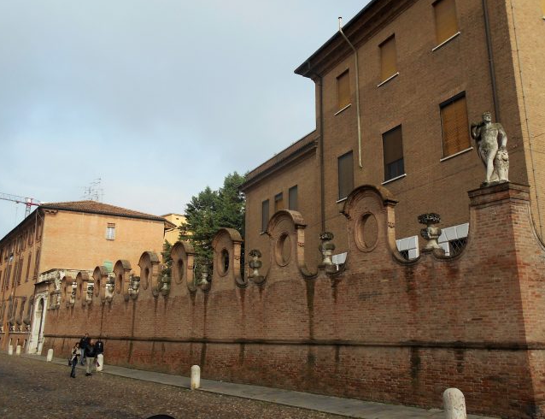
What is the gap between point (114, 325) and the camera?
88.9 feet

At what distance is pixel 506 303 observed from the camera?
935cm

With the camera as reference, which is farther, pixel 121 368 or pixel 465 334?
pixel 121 368

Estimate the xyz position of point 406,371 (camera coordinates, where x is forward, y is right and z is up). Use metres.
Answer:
(11.03, 2.87, -3.47)

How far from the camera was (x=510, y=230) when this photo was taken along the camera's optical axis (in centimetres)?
940

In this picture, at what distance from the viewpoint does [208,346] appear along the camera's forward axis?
18.5 m

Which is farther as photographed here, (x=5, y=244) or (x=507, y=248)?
(x=5, y=244)

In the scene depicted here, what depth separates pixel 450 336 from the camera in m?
10.3

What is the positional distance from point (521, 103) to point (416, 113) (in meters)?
3.83

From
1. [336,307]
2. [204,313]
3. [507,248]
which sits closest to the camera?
[507,248]

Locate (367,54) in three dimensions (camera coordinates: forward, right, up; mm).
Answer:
(19300, 3608, 5871)

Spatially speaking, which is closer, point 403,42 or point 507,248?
point 507,248

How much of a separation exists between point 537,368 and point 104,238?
135 feet

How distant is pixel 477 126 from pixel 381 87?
327 inches

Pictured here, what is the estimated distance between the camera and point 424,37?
1663 cm

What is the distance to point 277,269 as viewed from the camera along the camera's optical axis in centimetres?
1573

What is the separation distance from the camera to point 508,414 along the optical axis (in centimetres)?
896

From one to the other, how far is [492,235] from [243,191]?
844 inches

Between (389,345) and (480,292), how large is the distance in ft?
8.66

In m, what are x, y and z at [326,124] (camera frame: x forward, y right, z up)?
(21.49, 2.28, 3.57)

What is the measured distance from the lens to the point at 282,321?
1518 cm

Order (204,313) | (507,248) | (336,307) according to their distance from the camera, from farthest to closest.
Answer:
(204,313) > (336,307) > (507,248)

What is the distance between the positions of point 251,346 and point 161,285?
7830 mm
